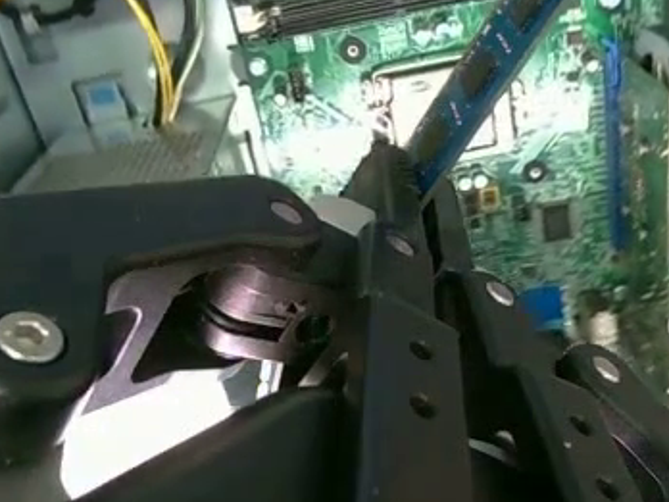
Any idea how far pixel (x=446, y=54) is from pixel (x=404, y=224)?
Options: 54.5 cm | 34.9 cm | 85.0 cm | 22.4 cm
Answer: 22.4 cm
If I'm looking through this camera, how far away is pixel (x=404, y=224)?
Options: 8.6 cm | 13.3 cm
Answer: 13.3 cm
How far do you reckon pixel (x=204, y=60) is from pixel (x=521, y=372)?
Options: 28.1 cm | 46.2 cm
Answer: 28.1 cm
Of pixel (x=370, y=114) and pixel (x=279, y=237), which one is farther from the camera?
Options: pixel (x=370, y=114) | pixel (x=279, y=237)
Answer: pixel (x=370, y=114)
Estimate depth: pixel (x=521, y=372).
Options: 17.0 cm | 10.4 cm
Answer: 10.4 cm
How far away from the viewer does pixel (x=594, y=404) sit?
Options: 6.4 cm | 10.3 cm | 16.6 cm
Answer: 10.3 cm
Please report the distance between the lens and pixel (x=204, y=60).
Options: 65.6 cm | 18.7 cm | 35.0 cm | 10.0 cm
Answer: 35.0 cm
Report the depth value at pixel (x=446, y=54).
Options: 8.3 cm | 13.3 cm | 21.2 cm | 33.8 cm
Answer: 33.8 cm
